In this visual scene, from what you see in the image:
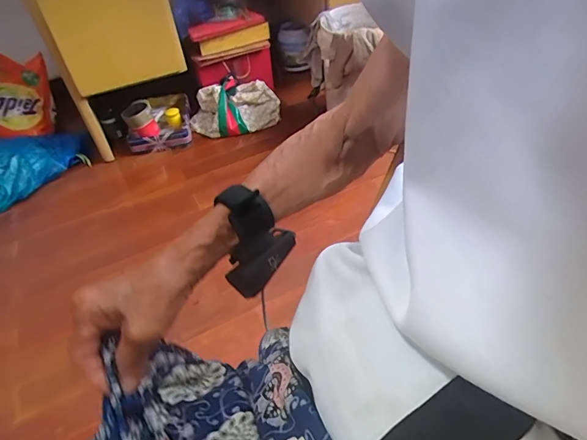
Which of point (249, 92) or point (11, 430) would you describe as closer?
point (11, 430)

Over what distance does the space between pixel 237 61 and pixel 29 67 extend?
2.190 feet

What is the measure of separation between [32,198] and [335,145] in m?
1.19

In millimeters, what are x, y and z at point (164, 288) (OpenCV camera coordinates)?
(-92, 49, 288)

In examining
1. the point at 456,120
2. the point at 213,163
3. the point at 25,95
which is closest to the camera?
the point at 456,120

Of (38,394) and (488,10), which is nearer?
(488,10)

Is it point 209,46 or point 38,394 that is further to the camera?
point 209,46

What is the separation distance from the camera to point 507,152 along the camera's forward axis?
0.529ft

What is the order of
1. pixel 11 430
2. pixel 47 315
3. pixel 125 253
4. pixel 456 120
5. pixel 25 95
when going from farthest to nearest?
pixel 25 95
pixel 125 253
pixel 47 315
pixel 11 430
pixel 456 120

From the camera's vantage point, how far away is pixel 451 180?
0.612 ft

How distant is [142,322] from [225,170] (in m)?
0.94

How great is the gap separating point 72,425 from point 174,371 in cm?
55.2

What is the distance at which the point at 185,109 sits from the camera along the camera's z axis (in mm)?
1435

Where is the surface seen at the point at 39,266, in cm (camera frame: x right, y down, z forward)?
(-60.7, 11.0, 96.5)

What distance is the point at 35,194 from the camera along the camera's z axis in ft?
4.01

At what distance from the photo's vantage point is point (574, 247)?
139 millimetres

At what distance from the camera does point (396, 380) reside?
0.611 ft

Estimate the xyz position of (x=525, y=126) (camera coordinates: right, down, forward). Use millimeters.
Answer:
(89, -36, 154)

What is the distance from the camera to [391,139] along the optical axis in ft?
1.13

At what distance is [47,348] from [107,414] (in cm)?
69.5

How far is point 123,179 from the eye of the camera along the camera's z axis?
123.7 centimetres

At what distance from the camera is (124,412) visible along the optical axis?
0.29m

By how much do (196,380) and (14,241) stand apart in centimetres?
97.6
